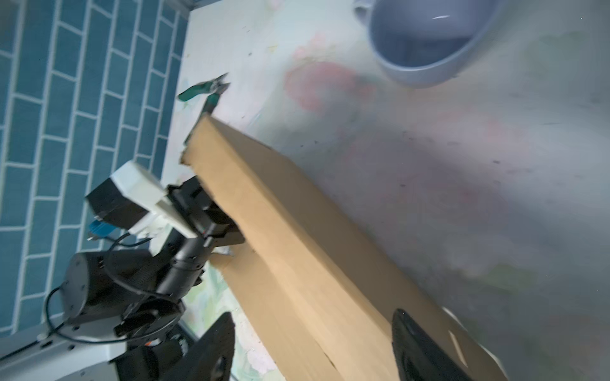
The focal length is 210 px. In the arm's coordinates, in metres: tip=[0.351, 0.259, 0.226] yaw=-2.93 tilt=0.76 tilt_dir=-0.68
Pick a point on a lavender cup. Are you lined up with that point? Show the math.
Lavender cup: pixel (428, 42)
Going straight down, the gripper lands at: (345, 292)
Error right in the picture: about 0.049 m
Error up in the picture: about 0.250 m
Picture right, in the arm's axes = (cos(yaw), sin(yaw)) = (cos(-2.93), sin(-2.93)) = (-0.978, -0.210)
Picture up, in the arm's axes = (-sin(yaw), cos(yaw)) = (0.210, -0.978)
Move = error right * picture right + error up * picture up = 0.049 * (-0.978, -0.210) + 0.250 * (0.210, -0.978) = (0.005, -0.255) m
Target = tip + move = (0.351, 0.259) + (0.005, -0.255) = (0.356, 0.004) m
Distance to move = sqrt(0.005^2 + (-0.255)^2) = 0.255 m
Lined up (within 0.02 m)? 0.255 >= 0.02, so no
